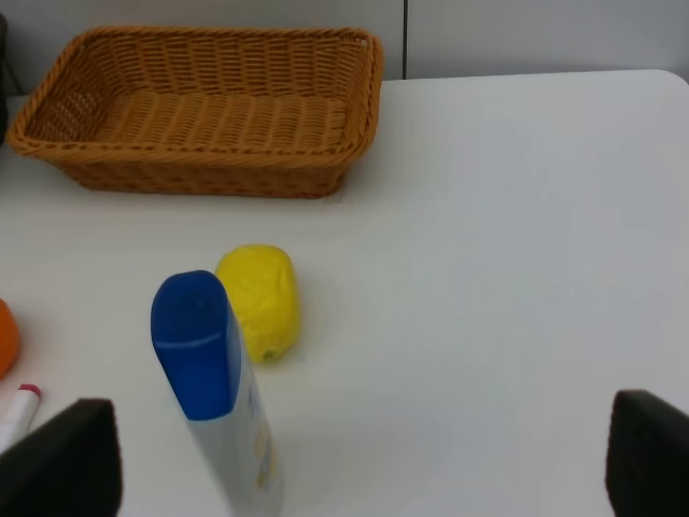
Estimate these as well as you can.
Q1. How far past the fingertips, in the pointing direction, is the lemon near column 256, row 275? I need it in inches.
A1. 11.5 in

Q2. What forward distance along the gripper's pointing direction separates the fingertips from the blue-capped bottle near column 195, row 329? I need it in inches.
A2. 4.8 in

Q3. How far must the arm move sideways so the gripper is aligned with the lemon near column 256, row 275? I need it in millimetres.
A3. left by 60 mm

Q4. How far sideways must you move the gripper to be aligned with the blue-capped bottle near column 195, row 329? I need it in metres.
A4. left by 0.060 m

